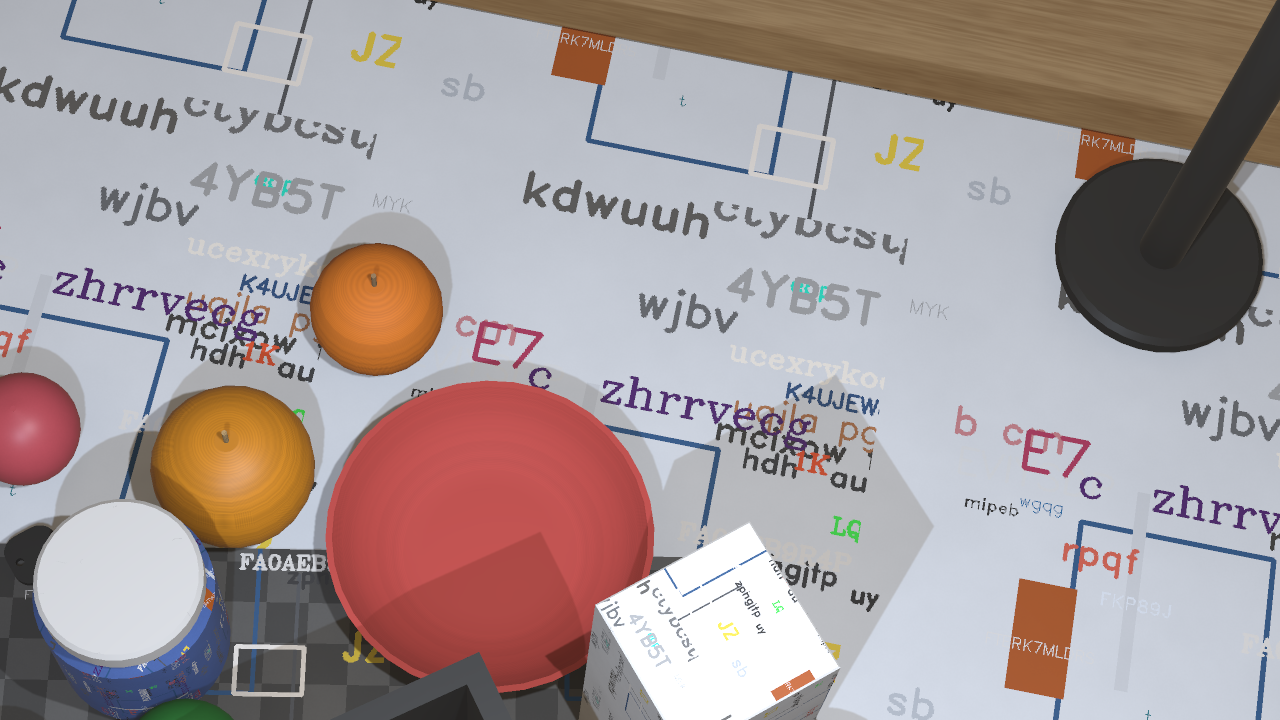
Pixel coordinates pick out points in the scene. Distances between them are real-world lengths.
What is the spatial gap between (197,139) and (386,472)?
211mm

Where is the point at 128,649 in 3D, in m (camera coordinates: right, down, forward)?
(-0.219, 0.124, 1.092)

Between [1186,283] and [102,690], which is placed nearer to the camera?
[102,690]

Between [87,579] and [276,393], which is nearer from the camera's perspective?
[87,579]

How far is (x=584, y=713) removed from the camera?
1164 millimetres

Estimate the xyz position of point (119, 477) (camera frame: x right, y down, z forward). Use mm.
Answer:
(-250, 56, 1228)

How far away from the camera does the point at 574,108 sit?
4.323 feet

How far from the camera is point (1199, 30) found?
2.13 m

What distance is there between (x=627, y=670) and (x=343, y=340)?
0.27m

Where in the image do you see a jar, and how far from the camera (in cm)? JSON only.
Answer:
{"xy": [130, 607], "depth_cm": 109.9}

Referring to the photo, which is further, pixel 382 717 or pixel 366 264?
pixel 366 264

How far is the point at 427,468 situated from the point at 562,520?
0.229 feet

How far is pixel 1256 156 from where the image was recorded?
2089mm

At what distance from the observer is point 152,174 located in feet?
4.23

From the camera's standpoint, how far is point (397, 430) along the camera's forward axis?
1.22 m

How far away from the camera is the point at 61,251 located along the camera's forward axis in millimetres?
1270

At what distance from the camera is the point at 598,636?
1042 mm

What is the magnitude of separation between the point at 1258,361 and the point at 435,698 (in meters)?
0.49
